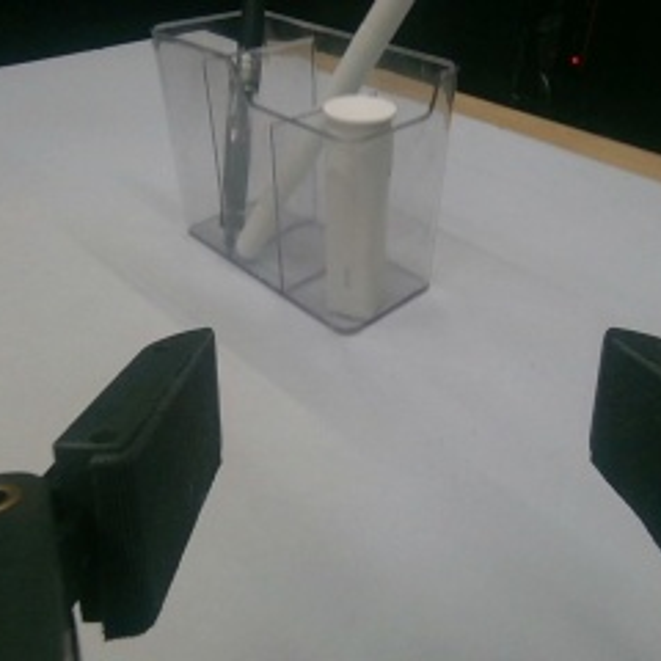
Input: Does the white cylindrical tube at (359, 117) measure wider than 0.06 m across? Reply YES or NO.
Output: NO
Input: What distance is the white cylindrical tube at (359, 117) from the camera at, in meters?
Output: Its depth is about 0.234 m.
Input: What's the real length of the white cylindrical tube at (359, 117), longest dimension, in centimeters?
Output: About 8.9 cm.
